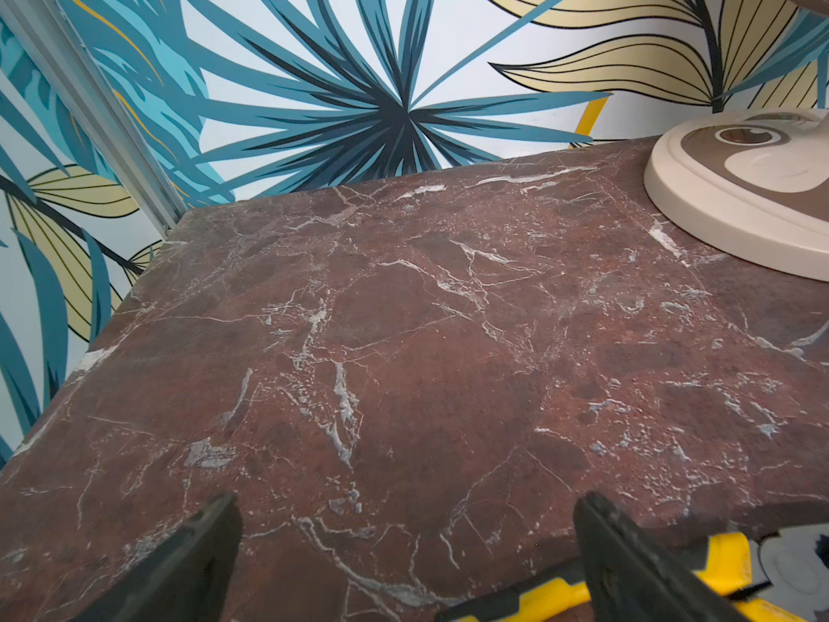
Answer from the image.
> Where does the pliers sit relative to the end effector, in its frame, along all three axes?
It needs 14.2 cm right, 4.8 cm down and 0.9 cm forward.
